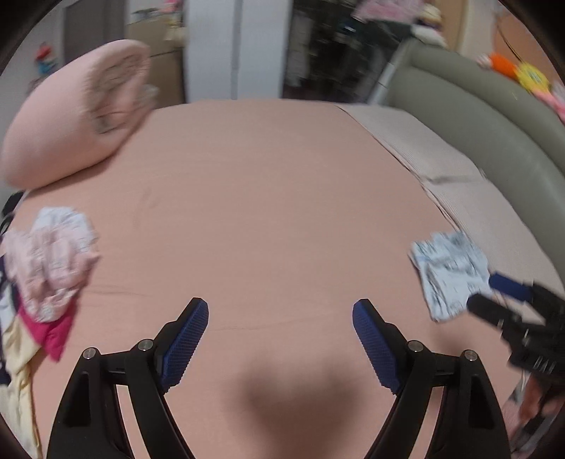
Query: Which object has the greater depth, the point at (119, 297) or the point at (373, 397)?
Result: The point at (119, 297).
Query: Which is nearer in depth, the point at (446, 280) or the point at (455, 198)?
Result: The point at (446, 280).
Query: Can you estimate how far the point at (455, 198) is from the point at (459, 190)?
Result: 0.072 metres.
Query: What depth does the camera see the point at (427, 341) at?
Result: 0.281 metres.
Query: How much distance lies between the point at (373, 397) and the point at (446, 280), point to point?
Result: 0.267 metres.
